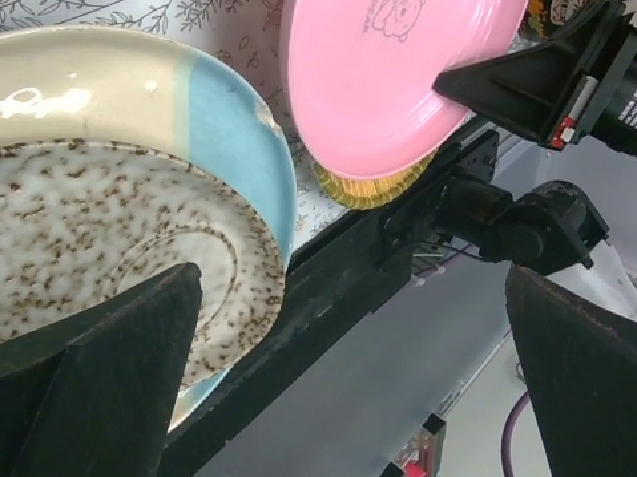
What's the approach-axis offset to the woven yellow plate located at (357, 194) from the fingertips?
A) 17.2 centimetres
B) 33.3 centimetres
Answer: A
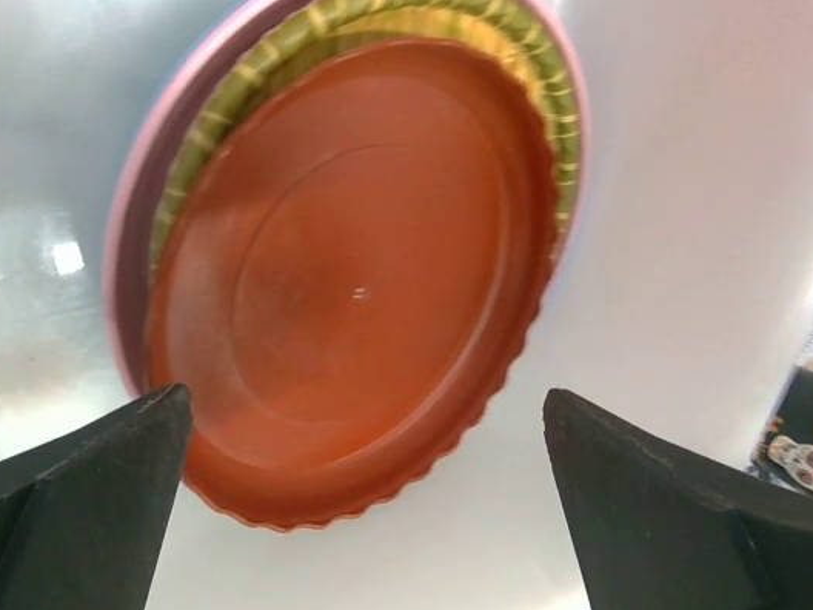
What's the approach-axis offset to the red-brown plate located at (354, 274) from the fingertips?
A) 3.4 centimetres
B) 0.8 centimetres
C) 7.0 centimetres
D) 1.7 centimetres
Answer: C
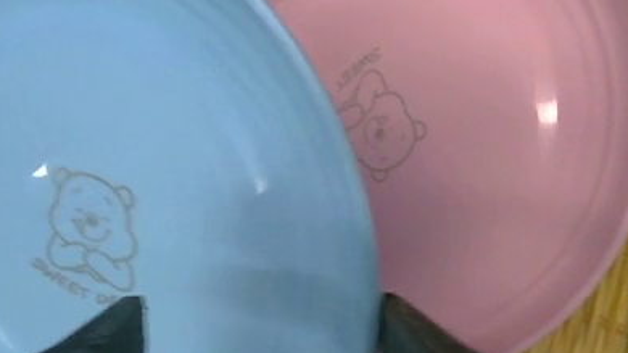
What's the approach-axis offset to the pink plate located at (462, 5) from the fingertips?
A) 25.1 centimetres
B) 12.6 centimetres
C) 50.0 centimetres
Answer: B
